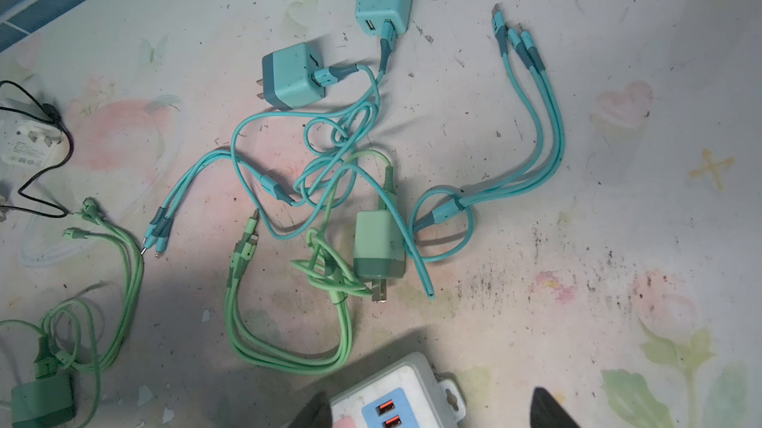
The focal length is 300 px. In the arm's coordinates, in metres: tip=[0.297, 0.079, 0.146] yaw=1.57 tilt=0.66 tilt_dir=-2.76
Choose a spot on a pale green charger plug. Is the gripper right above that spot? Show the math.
Pale green charger plug: at (379, 250)
Where the gripper would land: (474, 332)
Gap right in the picture ≈ -0.058 m
Gap up in the picture ≈ 0.055 m
Picture right, in the arm's axes = (cos(yaw), sin(yaw)) = (cos(1.57), sin(1.57)) = (0.001, 1.000)
Picture up, in the arm's axes = (-sin(yaw), cos(yaw)) = (-1.000, 0.001)
Move = gap right × picture right + gap up × picture up = -0.058 × (0.001, 1.000) + 0.055 × (-1.000, 0.001) = (-0.055, -0.058) m
Goal = tip + move = (0.297, 0.079) + (-0.055, -0.058) = (0.242, 0.021) m
Length of the move = √((-0.055)² + (-0.058)²) = 0.080 m
Lined up (within 0.02 m)? 0.080 ≥ 0.02, so no
